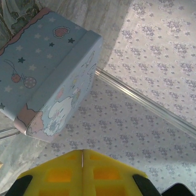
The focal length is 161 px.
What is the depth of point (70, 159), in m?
0.078
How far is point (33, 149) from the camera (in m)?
0.524
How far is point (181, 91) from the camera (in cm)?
70.9
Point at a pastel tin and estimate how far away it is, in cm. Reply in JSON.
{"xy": [40, 77], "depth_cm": 15.0}
